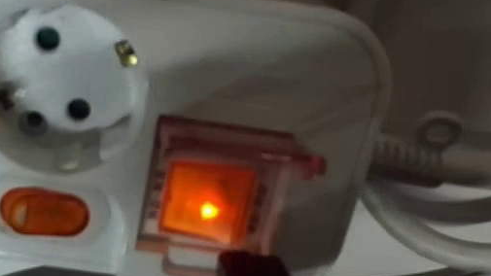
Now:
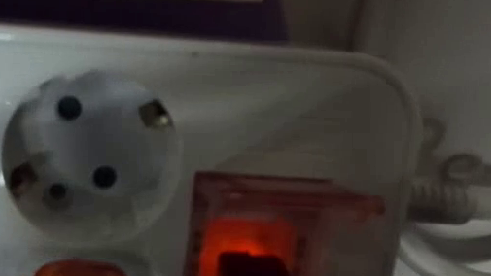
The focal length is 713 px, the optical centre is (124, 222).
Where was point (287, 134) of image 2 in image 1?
[252, 86]
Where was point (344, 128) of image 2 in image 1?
[310, 85]
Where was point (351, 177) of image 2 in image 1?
[313, 134]
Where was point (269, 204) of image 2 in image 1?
[229, 153]
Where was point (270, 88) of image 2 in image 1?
[239, 39]
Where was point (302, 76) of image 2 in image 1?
[272, 30]
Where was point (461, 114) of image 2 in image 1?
[454, 76]
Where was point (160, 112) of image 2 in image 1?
[130, 52]
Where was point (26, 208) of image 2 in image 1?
out of view
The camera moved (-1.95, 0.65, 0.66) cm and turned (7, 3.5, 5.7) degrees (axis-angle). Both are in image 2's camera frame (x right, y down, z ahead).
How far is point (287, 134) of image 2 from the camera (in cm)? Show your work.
In image 1: (252, 86)
Lens distortion: small
Without the rotation = (252, 86) rotated by (-7, -3.5, -5.7) degrees = (196, 166)
Parallax in x = 196 - 287 = -91 px
Pixels from centre = 196 - 124 = 72 px
Depth = (focal length × move right - pixels from centre × move ahead) / parallax = (713 × (-1.95) - 72 × 0.66) / (-91) = (-1390.35 - 47.52) / (-91) = -1437.87 / (-91) = 15.8 cm
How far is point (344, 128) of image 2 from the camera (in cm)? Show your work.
In image 1: (310, 85)
Lens distortion: small
Without the rotation = (310, 85) rotated by (-7, -3.5, -5.7) degrees = (252, 160)
Parallax in x = 252 - 344 = -92 px
Pixels from centre = 252 - 124 = 128 px
Depth = (focal length × move right - pixels from centre × move ahead) / parallax = (713 × (-1.95) - 128 × 0.66) / (-92) = (-1390.35 - 84.48) / (-92) = -1474.83 / (-92) = 16.0 cm
